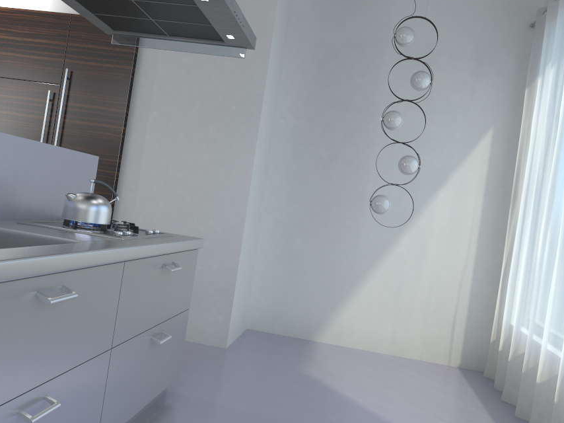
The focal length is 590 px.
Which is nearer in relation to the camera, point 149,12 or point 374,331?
point 149,12

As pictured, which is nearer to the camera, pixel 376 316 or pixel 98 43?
pixel 98 43

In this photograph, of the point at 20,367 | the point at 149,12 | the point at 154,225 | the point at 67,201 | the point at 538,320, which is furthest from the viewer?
the point at 154,225

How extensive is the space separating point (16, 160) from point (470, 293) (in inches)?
156

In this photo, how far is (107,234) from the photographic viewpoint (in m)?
2.66

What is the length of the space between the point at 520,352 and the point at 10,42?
185 inches

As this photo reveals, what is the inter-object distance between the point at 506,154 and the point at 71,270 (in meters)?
4.30

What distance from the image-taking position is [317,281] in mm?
5405

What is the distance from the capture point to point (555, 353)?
3.55 meters

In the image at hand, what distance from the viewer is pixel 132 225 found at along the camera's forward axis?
2.91 m

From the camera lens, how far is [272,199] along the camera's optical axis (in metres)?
5.47

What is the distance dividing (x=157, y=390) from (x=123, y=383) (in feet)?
1.79

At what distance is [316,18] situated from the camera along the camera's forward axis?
5447mm

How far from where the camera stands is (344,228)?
5382mm

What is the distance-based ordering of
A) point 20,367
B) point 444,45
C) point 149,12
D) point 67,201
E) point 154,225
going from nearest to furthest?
1. point 20,367
2. point 67,201
3. point 149,12
4. point 154,225
5. point 444,45

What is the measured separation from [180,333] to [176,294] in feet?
1.05

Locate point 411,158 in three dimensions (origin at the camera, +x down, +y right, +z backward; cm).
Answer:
(-42, 102, -461)

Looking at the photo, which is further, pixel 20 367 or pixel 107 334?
pixel 107 334

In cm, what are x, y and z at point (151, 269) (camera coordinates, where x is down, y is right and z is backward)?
(26, -60, -268)

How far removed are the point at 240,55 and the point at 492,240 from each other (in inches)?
120

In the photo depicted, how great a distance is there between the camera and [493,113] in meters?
5.23

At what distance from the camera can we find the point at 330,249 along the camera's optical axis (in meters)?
5.39

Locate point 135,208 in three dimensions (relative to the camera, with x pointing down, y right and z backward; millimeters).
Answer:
(-24, -1198, -4746)
